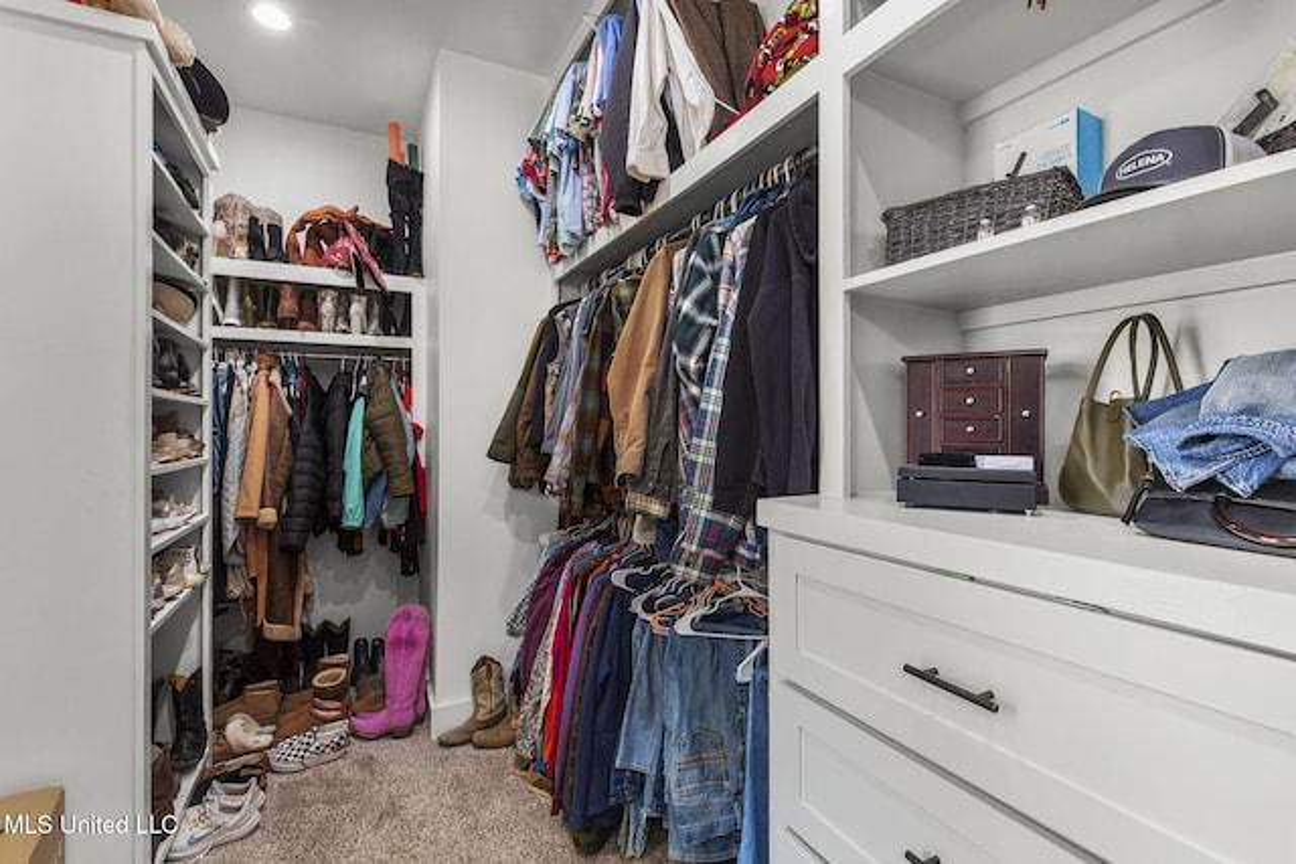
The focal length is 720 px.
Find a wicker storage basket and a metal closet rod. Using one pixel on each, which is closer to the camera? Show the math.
Wicker storage basket: at (973, 209), depth ~ 136.7 cm
Metal closet rod: at (314, 355), depth ~ 353.9 cm
Depths: 136.7 < 353.9
Closer: wicker storage basket
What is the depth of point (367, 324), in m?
3.603
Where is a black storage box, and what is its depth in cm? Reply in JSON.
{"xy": [964, 488], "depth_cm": 129.9}
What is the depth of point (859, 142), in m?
1.600
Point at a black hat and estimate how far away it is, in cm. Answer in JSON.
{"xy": [1173, 158], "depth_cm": 106.0}
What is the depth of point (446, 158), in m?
3.166
